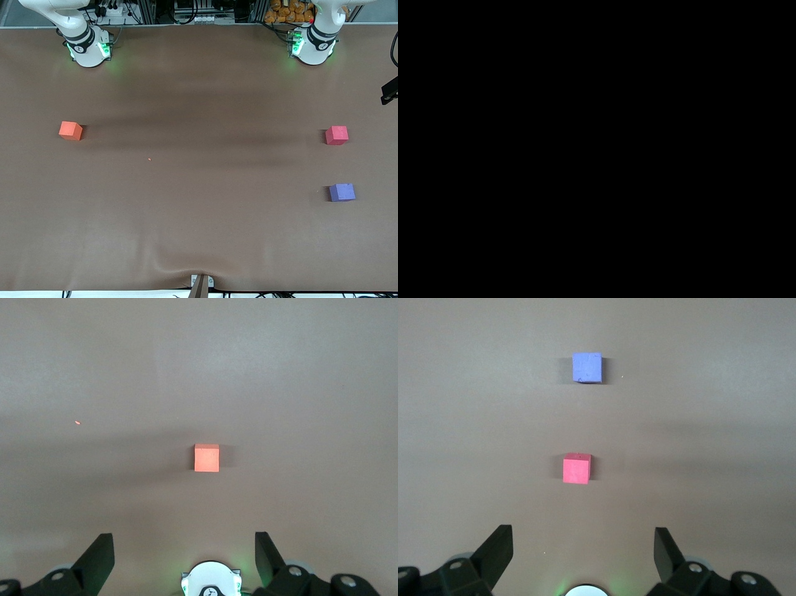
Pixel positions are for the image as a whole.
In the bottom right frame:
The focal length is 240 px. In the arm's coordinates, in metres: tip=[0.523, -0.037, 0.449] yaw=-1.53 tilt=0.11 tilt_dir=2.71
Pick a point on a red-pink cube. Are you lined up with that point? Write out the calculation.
Red-pink cube: at (576, 469)
Spot straight below the gripper: (604, 440)
Offset right in the image ≈ -0.063 m
Offset up in the image ≈ -0.058 m
Image right, in the arm's axes = (cos(yaw), sin(yaw)) = (cos(-1.53), sin(-1.53)) = (0.041, -0.999)
Image up, in the arm's axes = (-sin(yaw), cos(yaw)) = (0.999, 0.041)
Move = offset right × image right + offset up × image up = -0.063 × (0.041, -0.999) + (-0.058) × (0.999, 0.041) = (-0.061, 0.061) m
Goal = tip + move = (0.523, -0.037) + (-0.061, 0.061) = (0.462, 0.024) m
Length of the move = √((-0.061)² + 0.061²) = 0.086 m
Lined up (within 0.02 m)? 0.086 ≥ 0.02, so no
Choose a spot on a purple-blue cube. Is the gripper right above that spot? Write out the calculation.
Purple-blue cube: at (587, 367)
Spot straight below the gripper: (604, 440)
Offset right in the image ≈ -0.030 m
Offset up in the image ≈ 0.169 m
Image right, in the arm's axes = (cos(yaw), sin(yaw)) = (cos(-1.53), sin(-1.53)) = (0.041, -0.999)
Image up, in the arm's axes = (-sin(yaw), cos(yaw)) = (0.999, 0.041)
Move = offset right × image right + offset up × image up = -0.030 × (0.041, -0.999) + 0.169 × (0.999, 0.041) = (0.168, 0.037) m
Goal = tip + move = (0.523, -0.037) + (0.168, 0.037) = (0.691, 0.000) m
Length of the move = √(0.168² + 0.037²) = 0.172 m
Lined up (within 0.02 m)? 0.172 ≥ 0.02, so no
